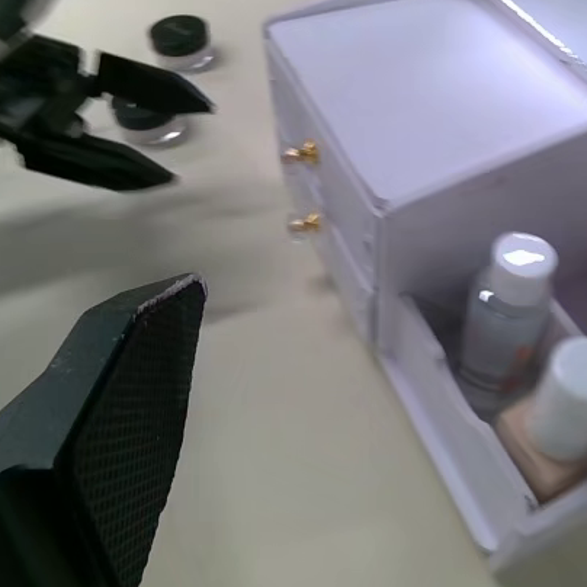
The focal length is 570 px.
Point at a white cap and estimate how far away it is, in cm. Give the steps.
Position in the image: (526, 260)
Opposite edges: (519, 306), (527, 235)
Apparent size = sqrt((527 - 519)**2 + (306 - 235)**2) = 71 px
Real size ~ 2.7 cm
Depth = focal length * real size / apparent size = 570 * 2.7 / 71 = 21.7 cm
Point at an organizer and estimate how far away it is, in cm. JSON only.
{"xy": [539, 90], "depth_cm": 27.0}
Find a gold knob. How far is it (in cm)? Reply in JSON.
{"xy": [307, 154], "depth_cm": 28.3}
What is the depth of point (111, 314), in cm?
7.3
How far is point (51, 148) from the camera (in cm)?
29.5
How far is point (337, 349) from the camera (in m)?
0.314
